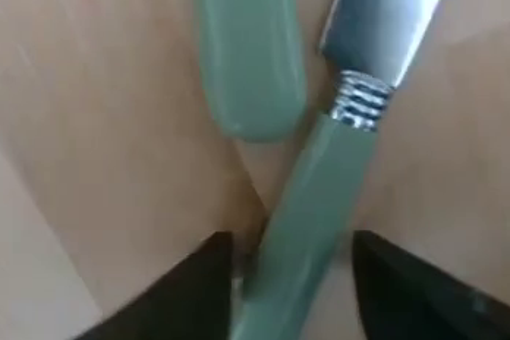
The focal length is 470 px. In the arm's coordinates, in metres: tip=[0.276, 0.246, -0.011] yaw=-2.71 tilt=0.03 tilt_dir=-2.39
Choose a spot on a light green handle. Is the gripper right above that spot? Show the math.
Light green handle: at (309, 219)
Going straight down, the gripper lands at: (293, 247)
Gap right in the picture ≈ 0.000 m
Gap up in the picture ≈ 0.017 m
Picture right, in the arm's axes = (cos(yaw), sin(yaw)) = (cos(-2.71), sin(-2.71)) = (-0.908, -0.418)
Picture up, in the arm's axes = (-sin(yaw), cos(yaw)) = (0.418, -0.908)
Move = gap right × picture right + gap up × picture up = 0.000 × (-0.908, -0.418) + 0.017 × (0.418, -0.908) = (0.007, -0.015) m
Goal = tip + move = (0.276, 0.246) + (0.007, -0.015) = (0.283, 0.231) m
Distance to move = √(0.007² + (-0.015)²) = 0.017 m
Lined up (within 0.02 m)? 0.017 < 0.02, so yes
